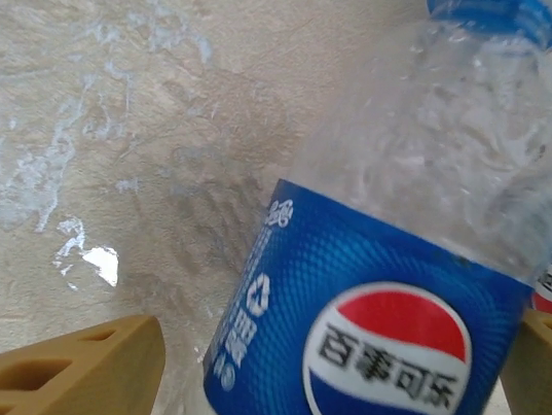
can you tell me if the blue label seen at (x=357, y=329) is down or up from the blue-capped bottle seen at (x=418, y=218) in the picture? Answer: Down
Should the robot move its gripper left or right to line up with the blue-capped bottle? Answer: Right
